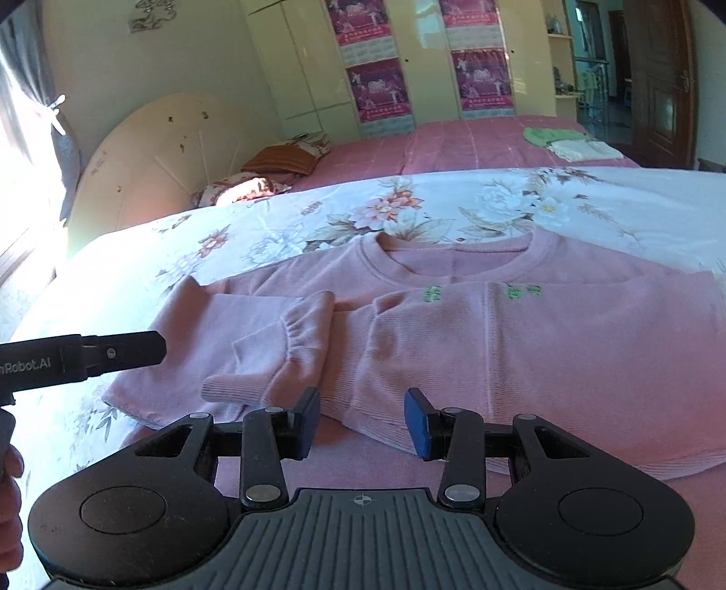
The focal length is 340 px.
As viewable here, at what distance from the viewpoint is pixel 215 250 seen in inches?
19.09

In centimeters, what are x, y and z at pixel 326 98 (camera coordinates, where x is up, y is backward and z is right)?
(161.2, -216.7, -27.0)

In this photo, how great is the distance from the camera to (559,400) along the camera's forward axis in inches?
7.29

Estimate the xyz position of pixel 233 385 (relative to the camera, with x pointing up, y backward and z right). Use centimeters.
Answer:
(-5.2, -22.5, -9.2)

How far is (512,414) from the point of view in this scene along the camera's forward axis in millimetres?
190

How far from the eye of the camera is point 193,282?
37.0cm

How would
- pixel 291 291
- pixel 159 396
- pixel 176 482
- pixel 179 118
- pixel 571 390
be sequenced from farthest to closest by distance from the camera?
1. pixel 179 118
2. pixel 291 291
3. pixel 159 396
4. pixel 571 390
5. pixel 176 482

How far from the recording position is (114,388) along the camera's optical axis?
268mm

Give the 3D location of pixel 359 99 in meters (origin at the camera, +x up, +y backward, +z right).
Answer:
(1.579, -2.139, -0.027)

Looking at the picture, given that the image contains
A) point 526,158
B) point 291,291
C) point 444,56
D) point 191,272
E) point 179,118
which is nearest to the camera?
point 291,291

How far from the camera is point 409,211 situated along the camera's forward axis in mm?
412

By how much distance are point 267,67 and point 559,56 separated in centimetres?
232.8

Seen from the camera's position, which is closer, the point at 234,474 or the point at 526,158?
the point at 234,474

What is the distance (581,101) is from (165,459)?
4.45m

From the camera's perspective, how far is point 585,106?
109.29 inches

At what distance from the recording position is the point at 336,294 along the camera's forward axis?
32.2cm

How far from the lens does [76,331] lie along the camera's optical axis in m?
0.43

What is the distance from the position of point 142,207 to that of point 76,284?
0.76 m

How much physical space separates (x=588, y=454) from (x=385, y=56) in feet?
8.51

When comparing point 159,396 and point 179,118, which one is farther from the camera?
point 179,118

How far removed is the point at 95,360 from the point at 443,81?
2564mm

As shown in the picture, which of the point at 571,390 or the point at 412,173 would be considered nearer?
the point at 571,390

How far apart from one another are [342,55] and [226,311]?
2.42 meters
